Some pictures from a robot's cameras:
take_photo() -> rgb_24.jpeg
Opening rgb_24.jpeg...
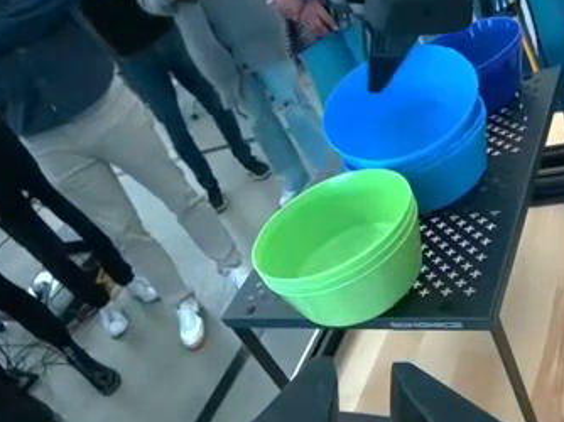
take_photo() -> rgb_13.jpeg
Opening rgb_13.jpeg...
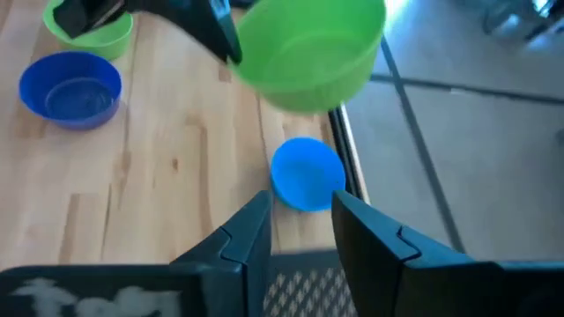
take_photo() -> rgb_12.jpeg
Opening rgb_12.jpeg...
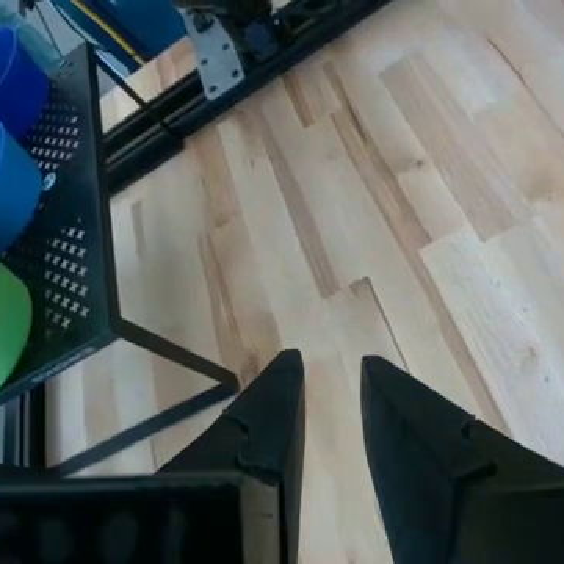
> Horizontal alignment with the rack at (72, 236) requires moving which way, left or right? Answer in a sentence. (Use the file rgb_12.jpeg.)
To bring the tool in line with the rack at (72, 236), nudge it left.
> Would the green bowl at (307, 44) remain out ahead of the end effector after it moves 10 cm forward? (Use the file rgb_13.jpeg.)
yes
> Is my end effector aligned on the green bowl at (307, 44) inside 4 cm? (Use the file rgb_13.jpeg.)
no
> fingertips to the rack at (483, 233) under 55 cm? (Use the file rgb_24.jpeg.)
yes
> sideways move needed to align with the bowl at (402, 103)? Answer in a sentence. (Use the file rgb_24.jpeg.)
With respect to the gripper tips, the lateral displacement of the bowl at (402, 103) is 6.0 cm right.
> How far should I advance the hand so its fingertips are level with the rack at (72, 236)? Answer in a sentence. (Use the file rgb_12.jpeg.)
Counting only the direction the gripper points, the rack at (72, 236) is ahead of the jaw tips by 24.6 cm.
